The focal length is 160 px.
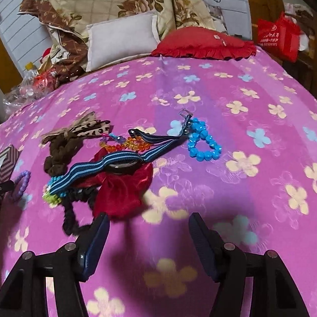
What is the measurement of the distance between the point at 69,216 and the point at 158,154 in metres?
0.131

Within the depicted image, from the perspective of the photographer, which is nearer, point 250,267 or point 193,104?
point 250,267

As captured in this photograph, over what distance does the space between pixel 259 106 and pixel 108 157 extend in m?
0.257

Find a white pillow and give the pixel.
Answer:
(121, 39)

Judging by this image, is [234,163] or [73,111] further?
[73,111]

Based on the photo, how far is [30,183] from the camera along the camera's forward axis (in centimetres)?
21.0

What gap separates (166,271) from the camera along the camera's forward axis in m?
0.108

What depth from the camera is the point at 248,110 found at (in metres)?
0.218

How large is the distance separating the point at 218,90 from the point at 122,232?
284 millimetres

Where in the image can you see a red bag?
[279, 36]

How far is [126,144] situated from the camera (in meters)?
0.201

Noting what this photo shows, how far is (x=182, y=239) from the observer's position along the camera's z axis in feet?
0.410

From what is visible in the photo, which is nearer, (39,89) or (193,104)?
(193,104)

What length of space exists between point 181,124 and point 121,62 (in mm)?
663

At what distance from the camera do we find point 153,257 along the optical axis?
0.388 ft

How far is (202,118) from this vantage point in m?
0.220

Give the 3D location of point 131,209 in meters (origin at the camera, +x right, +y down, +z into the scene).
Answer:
(-0.023, 0.044, 0.130)

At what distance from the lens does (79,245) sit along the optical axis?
0.066 metres

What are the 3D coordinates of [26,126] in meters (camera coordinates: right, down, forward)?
(-0.453, -0.129, 0.394)
